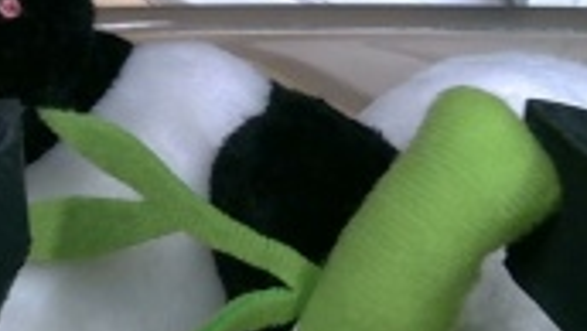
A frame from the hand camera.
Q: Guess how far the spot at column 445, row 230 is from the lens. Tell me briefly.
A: Roughly 3.6 inches from the viewpoint.
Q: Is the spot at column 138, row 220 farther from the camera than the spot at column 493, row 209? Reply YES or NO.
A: YES
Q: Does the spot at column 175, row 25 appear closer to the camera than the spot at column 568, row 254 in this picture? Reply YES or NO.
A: NO
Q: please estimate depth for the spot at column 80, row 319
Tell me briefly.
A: Close to 5.1 inches.
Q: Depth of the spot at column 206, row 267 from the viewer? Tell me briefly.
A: Roughly 5.7 inches.
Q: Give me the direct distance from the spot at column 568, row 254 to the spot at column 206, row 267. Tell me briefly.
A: Roughly 2.8 inches in a straight line.
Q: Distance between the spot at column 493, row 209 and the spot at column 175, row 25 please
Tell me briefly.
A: Best guess: 4.1 inches.
